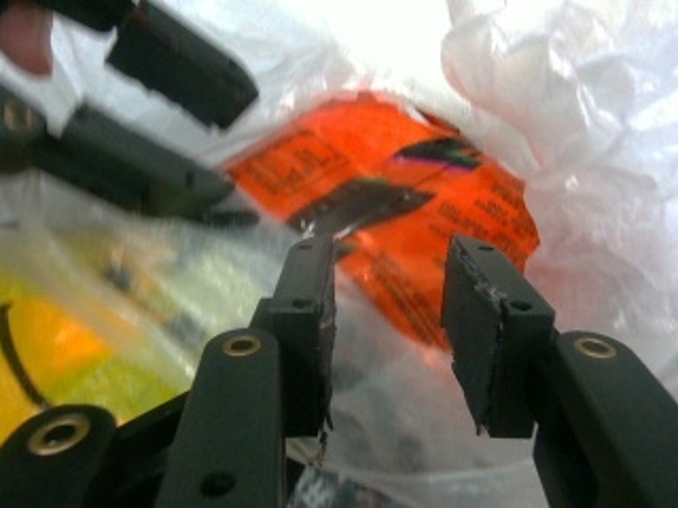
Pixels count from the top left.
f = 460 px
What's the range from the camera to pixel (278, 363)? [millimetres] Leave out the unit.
63

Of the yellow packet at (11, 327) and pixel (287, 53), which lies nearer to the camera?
yellow packet at (11, 327)

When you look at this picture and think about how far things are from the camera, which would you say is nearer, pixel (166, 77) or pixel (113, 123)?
pixel (113, 123)

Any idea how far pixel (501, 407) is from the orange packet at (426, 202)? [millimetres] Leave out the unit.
80

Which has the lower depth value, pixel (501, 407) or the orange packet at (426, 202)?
pixel (501, 407)

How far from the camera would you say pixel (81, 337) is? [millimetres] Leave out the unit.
124

